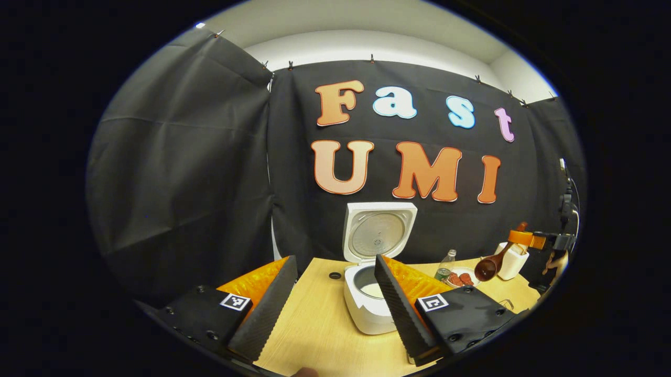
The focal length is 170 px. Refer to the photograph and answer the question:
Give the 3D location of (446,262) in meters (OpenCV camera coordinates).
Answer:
(0.394, 0.297, 0.452)

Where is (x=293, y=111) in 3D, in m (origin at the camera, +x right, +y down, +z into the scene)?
(-0.257, -0.530, 0.876)

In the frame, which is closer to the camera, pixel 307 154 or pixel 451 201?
pixel 451 201

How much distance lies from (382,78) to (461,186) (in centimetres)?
80.2

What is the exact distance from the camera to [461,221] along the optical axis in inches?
28.09

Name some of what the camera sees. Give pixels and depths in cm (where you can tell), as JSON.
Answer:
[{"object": "open rice cooker", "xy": [369, 300], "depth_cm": 33.7}, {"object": "wooden spoon", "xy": [490, 266]}, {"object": "counter", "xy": [325, 335]}]

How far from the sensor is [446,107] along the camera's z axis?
661mm

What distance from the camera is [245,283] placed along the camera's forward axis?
87 millimetres

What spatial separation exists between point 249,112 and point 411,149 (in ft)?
2.86

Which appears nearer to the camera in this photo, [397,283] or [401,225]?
[397,283]

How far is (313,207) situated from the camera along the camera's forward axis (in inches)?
36.99

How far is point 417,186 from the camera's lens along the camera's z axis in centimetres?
74.5

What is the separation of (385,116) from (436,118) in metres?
0.28

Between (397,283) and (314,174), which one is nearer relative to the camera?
(397,283)

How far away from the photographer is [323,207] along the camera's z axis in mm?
909

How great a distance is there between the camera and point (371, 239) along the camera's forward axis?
0.50m

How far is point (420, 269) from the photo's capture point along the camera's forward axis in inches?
26.08

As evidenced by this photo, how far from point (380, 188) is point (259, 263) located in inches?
32.15
